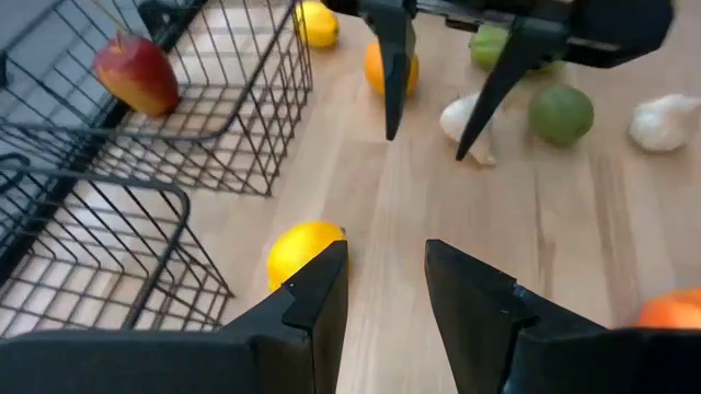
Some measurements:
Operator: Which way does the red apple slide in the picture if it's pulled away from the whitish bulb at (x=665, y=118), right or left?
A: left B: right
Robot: A
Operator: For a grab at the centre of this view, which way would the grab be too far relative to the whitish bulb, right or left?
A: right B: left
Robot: B
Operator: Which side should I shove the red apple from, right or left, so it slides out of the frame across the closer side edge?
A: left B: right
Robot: B
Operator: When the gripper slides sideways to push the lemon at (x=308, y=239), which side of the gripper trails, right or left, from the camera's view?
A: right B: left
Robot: A
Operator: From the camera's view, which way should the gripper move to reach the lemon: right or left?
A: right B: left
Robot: B
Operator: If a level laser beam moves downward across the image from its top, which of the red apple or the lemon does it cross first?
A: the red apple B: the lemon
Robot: A
